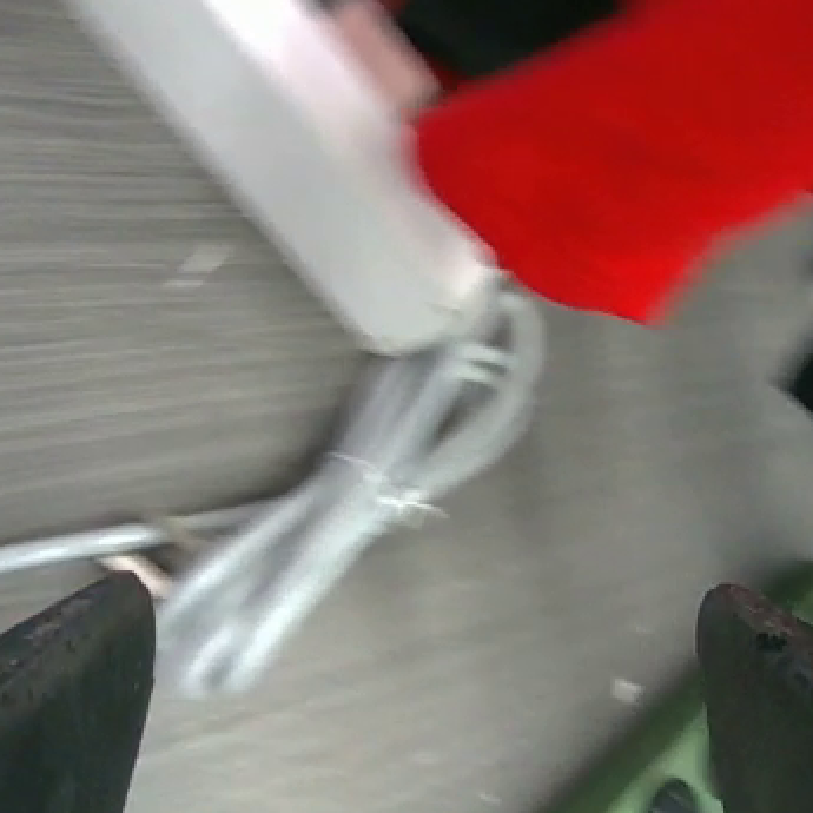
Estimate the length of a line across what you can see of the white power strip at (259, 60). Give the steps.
Physical span ≈ 6.0 cm
Endpoints: (183, 135), (316, 6)
Apparent span = √((316 − 183)² + (135 − 6)²) = 185 px
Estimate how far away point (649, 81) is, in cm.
20.7
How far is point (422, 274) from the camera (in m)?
0.324
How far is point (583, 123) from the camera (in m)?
0.219
